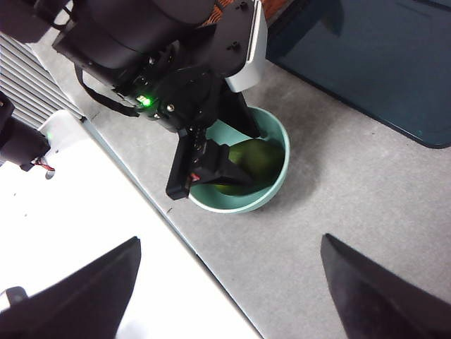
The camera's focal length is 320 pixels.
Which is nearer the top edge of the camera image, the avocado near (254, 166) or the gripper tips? the avocado near (254, 166)
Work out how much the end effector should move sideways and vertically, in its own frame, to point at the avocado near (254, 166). 2.3cm to the right; 4.1cm down
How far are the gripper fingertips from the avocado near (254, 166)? about 20.0cm
